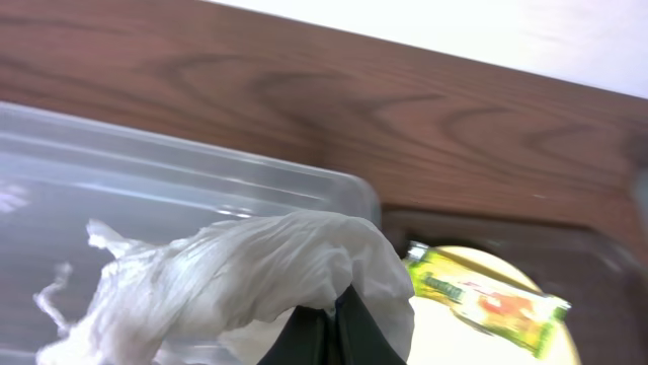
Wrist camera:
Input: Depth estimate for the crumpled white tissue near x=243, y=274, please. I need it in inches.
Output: 3.2 inches from the camera.
